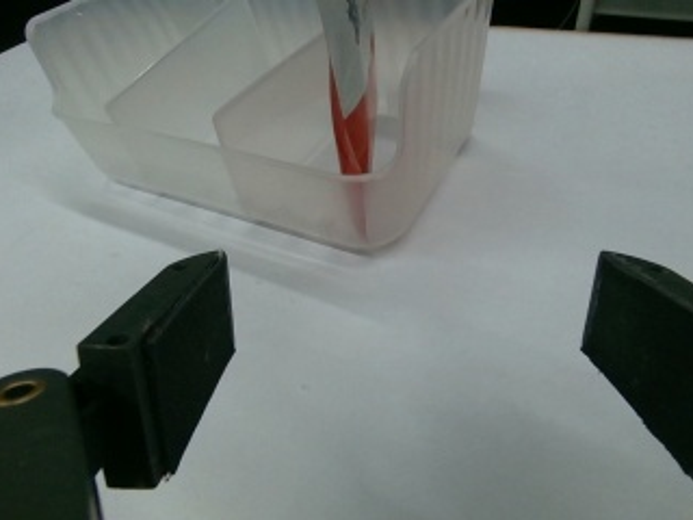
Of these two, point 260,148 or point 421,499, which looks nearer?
point 421,499

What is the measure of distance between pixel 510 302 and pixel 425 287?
38 millimetres

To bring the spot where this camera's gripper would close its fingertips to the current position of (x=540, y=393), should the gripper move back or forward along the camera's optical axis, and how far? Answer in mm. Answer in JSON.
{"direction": "forward", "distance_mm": 61}

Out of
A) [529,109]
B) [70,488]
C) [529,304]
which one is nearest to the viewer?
[70,488]

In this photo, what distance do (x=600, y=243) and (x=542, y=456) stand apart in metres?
0.110

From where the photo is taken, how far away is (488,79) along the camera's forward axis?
33.7 centimetres

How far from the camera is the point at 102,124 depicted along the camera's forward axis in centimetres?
25.6

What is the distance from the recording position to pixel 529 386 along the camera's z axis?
0.176 m

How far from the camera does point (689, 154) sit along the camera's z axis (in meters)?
0.252

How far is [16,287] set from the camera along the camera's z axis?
256 mm

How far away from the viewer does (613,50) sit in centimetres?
34.2

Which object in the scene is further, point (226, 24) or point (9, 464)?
point (226, 24)

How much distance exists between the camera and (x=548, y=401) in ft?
0.560

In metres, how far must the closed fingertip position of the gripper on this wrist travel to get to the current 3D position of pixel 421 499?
0.086

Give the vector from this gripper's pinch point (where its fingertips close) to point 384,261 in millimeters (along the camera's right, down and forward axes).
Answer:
(5, -6, 118)

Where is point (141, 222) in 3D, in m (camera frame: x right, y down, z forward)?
(-0.118, -0.022, 0.278)

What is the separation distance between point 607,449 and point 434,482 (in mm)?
60

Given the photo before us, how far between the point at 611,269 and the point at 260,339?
0.503 feet

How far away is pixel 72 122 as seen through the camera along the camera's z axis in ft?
0.895

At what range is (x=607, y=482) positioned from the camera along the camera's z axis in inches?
5.90

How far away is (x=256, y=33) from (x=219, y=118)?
0.126m

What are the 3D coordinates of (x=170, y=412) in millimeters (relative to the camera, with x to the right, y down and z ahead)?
(-26, 23, 71)

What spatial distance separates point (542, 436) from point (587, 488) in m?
0.021

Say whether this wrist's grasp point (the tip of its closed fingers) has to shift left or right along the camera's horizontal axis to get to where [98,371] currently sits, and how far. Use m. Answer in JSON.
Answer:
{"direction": "left", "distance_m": 0.047}

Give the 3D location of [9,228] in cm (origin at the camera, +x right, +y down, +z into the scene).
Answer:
(-20.4, -1.9, 29.3)

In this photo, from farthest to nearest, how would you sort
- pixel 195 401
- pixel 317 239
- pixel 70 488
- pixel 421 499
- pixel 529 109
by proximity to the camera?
pixel 529 109, pixel 317 239, pixel 421 499, pixel 195 401, pixel 70 488

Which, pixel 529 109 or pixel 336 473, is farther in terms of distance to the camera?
pixel 529 109
